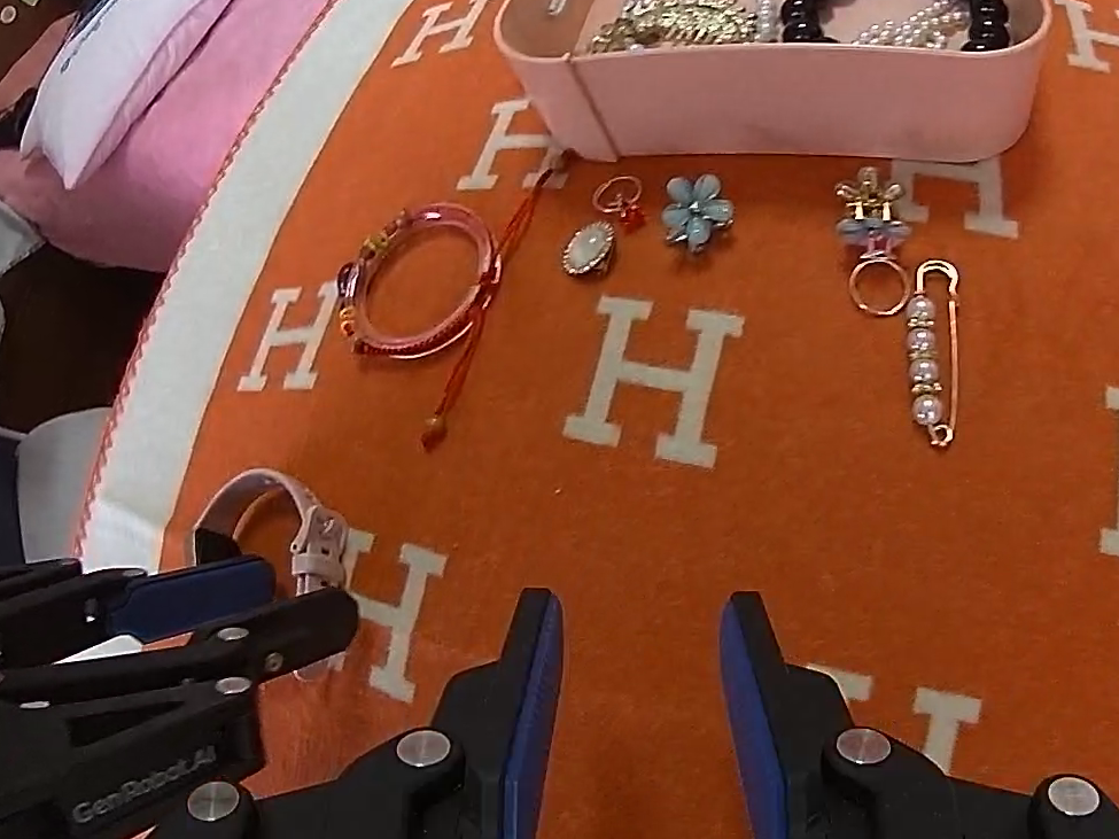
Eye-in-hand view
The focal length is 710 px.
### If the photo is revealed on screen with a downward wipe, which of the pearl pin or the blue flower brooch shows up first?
The blue flower brooch

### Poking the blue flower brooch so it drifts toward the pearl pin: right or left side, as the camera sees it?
Left

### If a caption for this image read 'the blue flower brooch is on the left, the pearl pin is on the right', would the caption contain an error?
No

